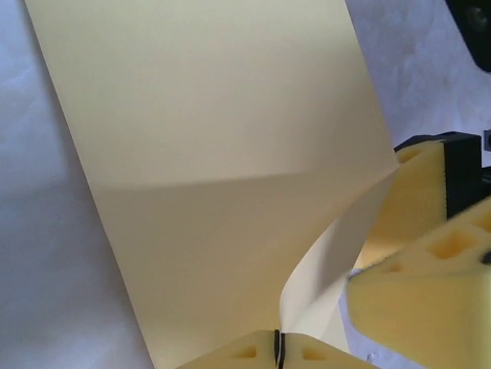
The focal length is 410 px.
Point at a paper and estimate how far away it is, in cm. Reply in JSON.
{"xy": [210, 76], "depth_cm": 13.0}
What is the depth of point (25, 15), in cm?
11.6
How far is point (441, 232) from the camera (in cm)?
10.6
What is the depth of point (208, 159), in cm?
13.1
